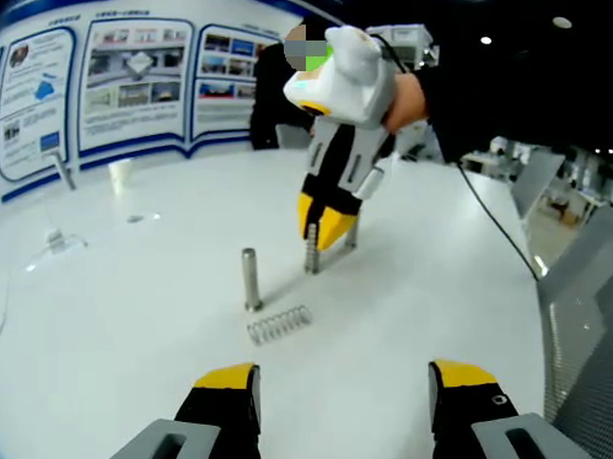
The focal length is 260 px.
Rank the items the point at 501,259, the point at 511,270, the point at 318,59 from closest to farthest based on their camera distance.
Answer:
the point at 318,59 → the point at 511,270 → the point at 501,259

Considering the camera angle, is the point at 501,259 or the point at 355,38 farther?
the point at 501,259

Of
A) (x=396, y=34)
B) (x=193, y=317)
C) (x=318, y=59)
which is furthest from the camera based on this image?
(x=396, y=34)

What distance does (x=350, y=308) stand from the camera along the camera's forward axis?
0.747 ft

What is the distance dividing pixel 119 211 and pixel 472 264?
637 mm

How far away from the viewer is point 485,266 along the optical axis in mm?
299

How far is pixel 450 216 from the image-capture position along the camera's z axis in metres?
0.492

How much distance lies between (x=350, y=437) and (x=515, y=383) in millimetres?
139

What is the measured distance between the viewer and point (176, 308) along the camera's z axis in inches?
8.41

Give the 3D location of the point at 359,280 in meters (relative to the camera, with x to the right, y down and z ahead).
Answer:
(0.056, 0.055, 0.271)

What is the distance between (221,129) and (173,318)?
2386mm

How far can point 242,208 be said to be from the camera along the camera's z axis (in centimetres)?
46.8

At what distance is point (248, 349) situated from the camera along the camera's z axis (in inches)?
7.09

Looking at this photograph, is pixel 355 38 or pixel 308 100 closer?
pixel 355 38

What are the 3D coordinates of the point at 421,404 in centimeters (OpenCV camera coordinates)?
(7.3, 11.6, 13.1)

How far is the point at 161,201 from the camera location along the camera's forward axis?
1.631 ft

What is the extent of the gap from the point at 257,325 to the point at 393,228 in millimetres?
286

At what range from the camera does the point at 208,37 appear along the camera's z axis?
1.700 metres

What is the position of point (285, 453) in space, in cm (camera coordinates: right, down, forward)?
(-1.7, 12.3, 10.5)

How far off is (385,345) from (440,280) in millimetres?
132

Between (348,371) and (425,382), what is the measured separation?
58 mm

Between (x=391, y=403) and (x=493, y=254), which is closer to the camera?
(x=391, y=403)

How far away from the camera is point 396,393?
0.469 ft
